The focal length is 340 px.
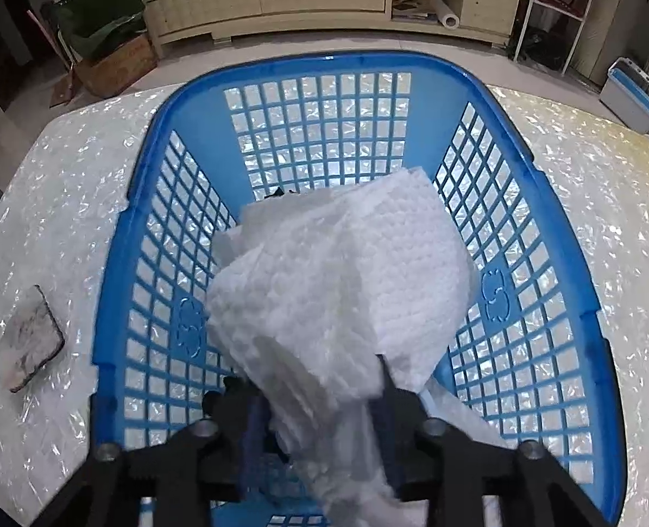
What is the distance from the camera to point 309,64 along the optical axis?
0.16 meters

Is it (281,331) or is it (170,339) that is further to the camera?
(170,339)

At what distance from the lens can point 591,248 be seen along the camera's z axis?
252mm

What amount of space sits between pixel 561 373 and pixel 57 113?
212.9 centimetres

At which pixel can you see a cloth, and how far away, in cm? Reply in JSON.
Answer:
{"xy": [350, 290], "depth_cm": 10.5}

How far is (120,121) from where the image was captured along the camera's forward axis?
1.246ft

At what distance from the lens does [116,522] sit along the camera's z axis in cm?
4.3

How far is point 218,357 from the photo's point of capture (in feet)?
0.58

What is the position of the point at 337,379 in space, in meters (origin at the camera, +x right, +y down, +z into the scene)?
(0.004, 0.037, 0.101)

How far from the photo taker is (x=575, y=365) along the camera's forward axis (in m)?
0.10

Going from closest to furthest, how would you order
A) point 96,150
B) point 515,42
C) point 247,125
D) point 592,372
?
point 592,372
point 247,125
point 96,150
point 515,42

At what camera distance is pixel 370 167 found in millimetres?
233

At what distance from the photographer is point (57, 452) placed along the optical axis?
0.19m

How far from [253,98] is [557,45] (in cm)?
182.0

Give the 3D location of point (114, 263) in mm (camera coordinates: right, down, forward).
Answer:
(-82, -1, 112)

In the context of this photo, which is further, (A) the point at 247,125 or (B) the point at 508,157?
(A) the point at 247,125

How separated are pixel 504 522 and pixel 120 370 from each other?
127mm

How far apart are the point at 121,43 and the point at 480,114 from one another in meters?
1.68

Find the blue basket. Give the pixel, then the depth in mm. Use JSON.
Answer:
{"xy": [561, 247], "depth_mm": 106}
